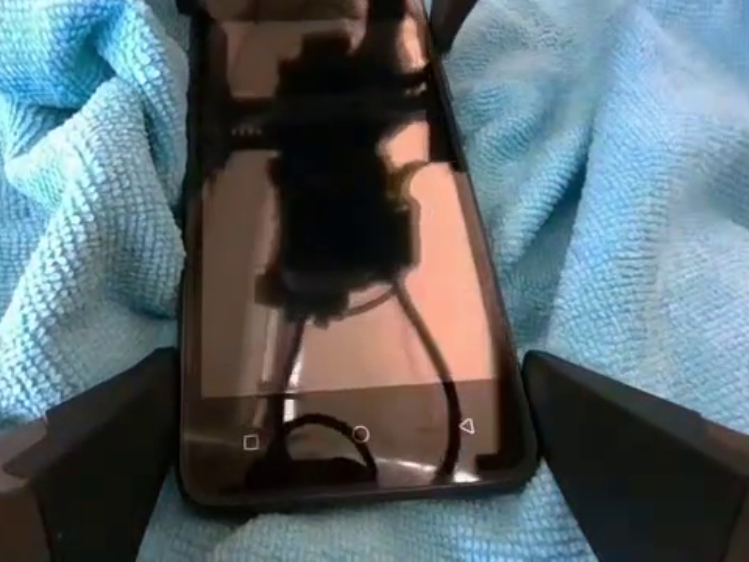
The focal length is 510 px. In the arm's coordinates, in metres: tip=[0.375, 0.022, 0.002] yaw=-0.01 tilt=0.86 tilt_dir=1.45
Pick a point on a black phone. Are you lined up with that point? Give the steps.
Black phone: at (336, 234)
Where the gripper would land if it went straight down: (355, 373)
Gap right in the image ≈ -0.005 m
Gap up in the image ≈ 0.030 m
Image right, in the arm's axes = (cos(yaw), sin(yaw)) = (cos(-0.01), sin(-0.01)) = (1.000, -0.010)
Image up, in the arm's axes = (-sin(yaw), cos(yaw)) = (0.010, 1.000)
Move = gap right · image right + gap up · image up = -0.005 · (1.000, -0.010) + 0.030 · (0.010, 1.000) = (-0.005, 0.030) m
Goal = tip + move = (0.375, 0.022) + (-0.005, 0.030) = (0.370, 0.052) m
Length of the move = √((-0.005)² + 0.030²) = 0.030 m
Lined up (within 0.02 m)? 0.030 ≥ 0.02, so no
